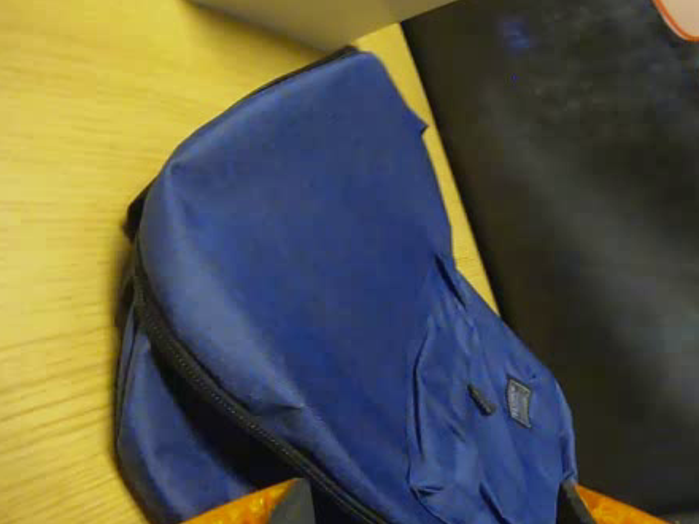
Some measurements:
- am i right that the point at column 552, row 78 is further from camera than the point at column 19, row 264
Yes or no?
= yes
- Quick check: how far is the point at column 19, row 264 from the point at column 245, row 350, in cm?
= 9.0
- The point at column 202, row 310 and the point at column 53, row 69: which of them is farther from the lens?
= point at column 53, row 69
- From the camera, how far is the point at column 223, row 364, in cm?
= 14.2
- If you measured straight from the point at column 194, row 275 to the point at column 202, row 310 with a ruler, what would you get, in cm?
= 1.2
